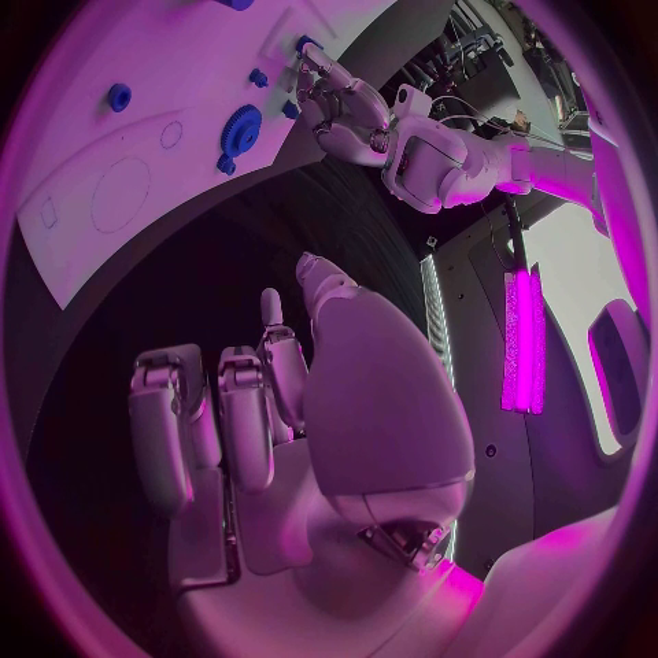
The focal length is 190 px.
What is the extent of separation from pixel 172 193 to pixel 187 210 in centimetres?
8.5

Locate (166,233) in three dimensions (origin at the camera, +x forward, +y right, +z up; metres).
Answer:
(0.213, -0.246, 0.120)

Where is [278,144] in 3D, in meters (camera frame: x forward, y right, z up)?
(0.293, -0.089, 0.294)

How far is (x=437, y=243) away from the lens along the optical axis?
2.26 m

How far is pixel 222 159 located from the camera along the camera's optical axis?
18.9 centimetres

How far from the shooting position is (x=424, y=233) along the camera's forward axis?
90.10 inches

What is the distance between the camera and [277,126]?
24.0cm

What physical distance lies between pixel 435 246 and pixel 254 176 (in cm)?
273.2

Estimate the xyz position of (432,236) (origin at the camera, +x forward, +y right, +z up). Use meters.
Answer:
(2.249, 1.552, 1.057)

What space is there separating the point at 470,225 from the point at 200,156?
2798 mm

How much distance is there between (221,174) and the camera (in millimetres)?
221

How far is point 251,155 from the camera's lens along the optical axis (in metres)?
0.25

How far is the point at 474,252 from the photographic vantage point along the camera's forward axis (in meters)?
1.63

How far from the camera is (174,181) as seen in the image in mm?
147

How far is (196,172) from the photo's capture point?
6.68 inches

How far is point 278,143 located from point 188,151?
21.6cm
